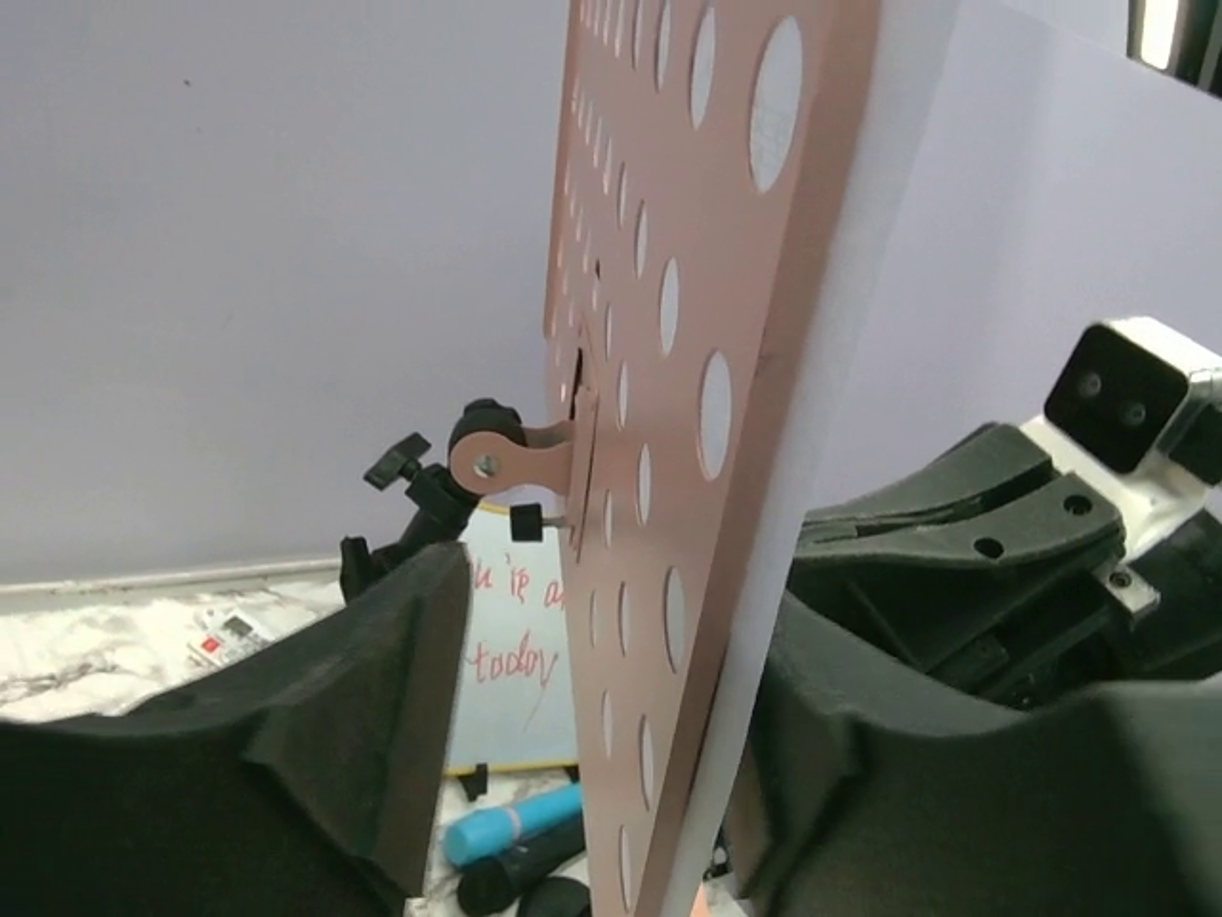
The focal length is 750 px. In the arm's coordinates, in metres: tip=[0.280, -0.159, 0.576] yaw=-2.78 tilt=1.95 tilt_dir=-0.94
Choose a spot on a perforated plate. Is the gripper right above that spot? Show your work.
Perforated plate: at (669, 383)
Where the gripper would land: (583, 562)
Gap right in the picture ≈ -0.010 m, ignoring height (the point only appears right of the landing spot because of the viewpoint)
Gap up in the picture ≈ -0.013 m, ignoring height (the point only appears above the landing spot because of the viewpoint)
Picture right, in the arm's axes = (cos(yaw), sin(yaw)) = (cos(-2.78), sin(-2.78)) = (-0.935, -0.354)
Picture up, in the arm's axes = (-sin(yaw), cos(yaw)) = (0.354, -0.935)
Move = gap right * picture right + gap up * picture up = -0.010 * (-0.935, -0.354) + (-0.013) * (0.354, -0.935) = (0.005, 0.016) m
Goal = tip + move = (0.280, -0.159) + (0.005, 0.016) = (0.285, -0.143) m
Length of the move = sqrt(0.005^2 + 0.016^2) = 0.017 m
Lined up (within 0.02 m)? 0.017 < 0.02, so yes
